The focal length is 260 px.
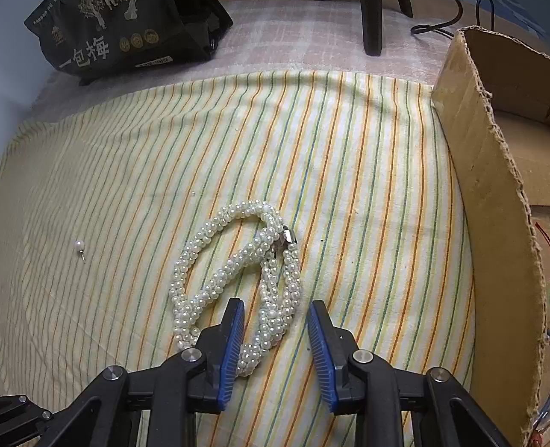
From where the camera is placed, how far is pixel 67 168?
19.0 cm

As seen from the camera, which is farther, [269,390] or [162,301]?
[162,301]

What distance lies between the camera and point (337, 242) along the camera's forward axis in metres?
0.13

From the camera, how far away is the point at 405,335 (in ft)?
0.35

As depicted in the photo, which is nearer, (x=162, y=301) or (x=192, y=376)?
(x=192, y=376)

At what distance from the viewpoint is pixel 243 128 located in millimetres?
160

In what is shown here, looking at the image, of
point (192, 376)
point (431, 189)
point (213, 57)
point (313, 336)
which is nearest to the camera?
point (192, 376)

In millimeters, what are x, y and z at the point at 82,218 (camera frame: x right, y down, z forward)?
(-151, -6, 166)

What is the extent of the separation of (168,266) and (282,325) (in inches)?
2.85

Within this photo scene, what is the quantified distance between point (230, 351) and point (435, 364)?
98mm

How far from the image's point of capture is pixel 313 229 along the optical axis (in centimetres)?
13.2

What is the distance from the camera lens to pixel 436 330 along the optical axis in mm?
102

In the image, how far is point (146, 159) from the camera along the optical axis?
169 millimetres

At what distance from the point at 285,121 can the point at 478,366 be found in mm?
176

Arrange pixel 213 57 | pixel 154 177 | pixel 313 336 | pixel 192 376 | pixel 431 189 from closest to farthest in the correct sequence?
1. pixel 192 376
2. pixel 313 336
3. pixel 431 189
4. pixel 154 177
5. pixel 213 57

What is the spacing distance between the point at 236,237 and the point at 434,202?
0.11 m

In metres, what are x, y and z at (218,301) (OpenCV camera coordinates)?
(-0.029, 0.040, 0.128)

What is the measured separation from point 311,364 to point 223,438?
2.57 inches

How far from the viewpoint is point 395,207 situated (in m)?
0.13

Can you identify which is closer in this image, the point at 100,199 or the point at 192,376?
the point at 192,376

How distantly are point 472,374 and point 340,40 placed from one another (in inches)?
10.21

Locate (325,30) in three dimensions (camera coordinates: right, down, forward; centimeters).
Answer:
(4.6, -17.9, 19.2)

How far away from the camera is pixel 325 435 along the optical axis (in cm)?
9.6
